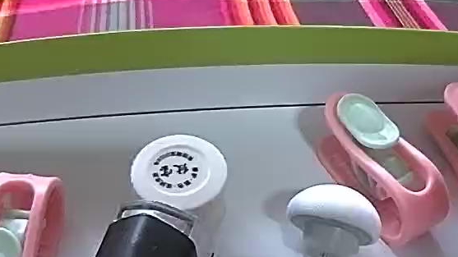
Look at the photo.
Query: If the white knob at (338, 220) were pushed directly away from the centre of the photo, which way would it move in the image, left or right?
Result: Right.
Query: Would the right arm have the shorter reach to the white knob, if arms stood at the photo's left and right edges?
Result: Yes.
